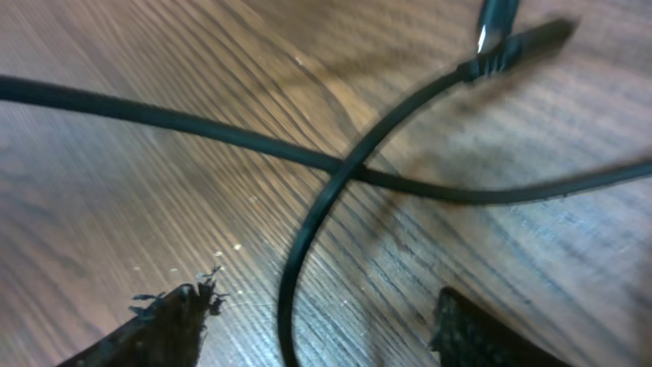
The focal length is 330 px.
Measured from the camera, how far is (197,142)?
16.4 centimetres

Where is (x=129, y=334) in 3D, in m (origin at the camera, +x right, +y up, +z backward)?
(-0.037, -0.030, -0.063)

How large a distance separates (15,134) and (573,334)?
0.317m

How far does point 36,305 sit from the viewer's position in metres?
0.192

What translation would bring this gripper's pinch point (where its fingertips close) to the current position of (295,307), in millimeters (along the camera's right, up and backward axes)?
(-11, -17, -41)

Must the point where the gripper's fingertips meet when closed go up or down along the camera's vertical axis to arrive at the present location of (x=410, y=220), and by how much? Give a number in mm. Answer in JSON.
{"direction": "up", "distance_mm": 20}

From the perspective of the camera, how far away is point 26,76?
8.75 inches

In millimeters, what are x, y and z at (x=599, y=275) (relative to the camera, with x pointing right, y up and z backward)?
(86, -29, -102)

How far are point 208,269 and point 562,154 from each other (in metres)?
0.149

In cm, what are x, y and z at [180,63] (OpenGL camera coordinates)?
(-7.5, 6.2, -17.4)

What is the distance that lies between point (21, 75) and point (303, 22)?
0.210m

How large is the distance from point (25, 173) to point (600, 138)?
300 millimetres

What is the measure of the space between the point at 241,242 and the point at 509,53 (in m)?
0.130

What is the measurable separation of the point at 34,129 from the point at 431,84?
24.5 cm

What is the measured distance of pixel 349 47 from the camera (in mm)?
141

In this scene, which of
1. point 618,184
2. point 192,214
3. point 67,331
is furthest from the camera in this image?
point 67,331

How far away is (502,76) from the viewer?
118 millimetres

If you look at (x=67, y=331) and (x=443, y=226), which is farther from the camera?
(x=67, y=331)

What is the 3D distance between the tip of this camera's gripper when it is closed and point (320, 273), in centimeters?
3.9

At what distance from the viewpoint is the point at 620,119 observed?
0.343ft

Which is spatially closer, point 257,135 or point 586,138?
point 586,138

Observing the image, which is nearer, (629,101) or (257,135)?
(629,101)

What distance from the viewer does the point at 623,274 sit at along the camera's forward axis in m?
0.100

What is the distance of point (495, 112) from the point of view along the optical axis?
11.8cm

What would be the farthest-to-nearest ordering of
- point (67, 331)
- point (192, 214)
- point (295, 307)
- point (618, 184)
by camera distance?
point (67, 331) → point (192, 214) → point (295, 307) → point (618, 184)

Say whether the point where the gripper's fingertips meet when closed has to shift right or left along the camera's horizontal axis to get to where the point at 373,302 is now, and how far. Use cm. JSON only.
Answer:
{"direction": "right", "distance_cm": 1.9}

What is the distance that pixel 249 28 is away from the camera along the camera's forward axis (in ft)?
0.527
